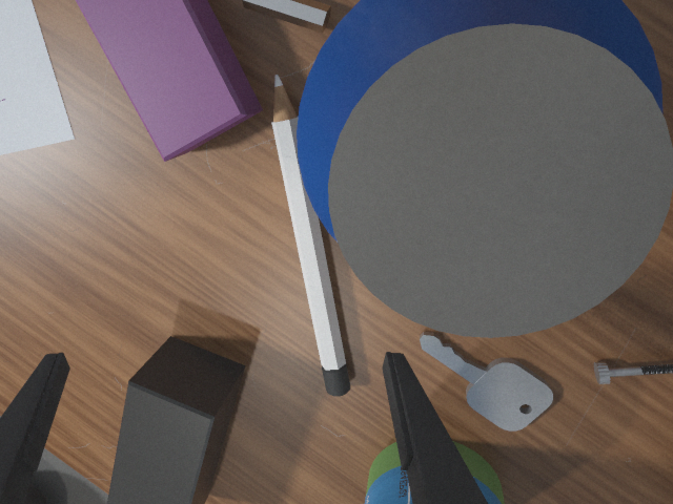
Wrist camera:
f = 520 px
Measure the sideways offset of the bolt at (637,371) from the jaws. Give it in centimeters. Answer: 13.0 centimeters right
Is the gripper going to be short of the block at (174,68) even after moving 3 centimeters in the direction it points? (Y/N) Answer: Y
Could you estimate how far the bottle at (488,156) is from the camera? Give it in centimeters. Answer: 4.8 centimeters
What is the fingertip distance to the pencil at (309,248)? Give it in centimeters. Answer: 6.4 centimeters
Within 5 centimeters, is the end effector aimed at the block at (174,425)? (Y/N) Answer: N
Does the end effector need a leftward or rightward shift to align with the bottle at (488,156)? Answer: right
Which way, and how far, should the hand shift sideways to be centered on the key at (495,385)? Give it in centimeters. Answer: 9.1 centimeters right
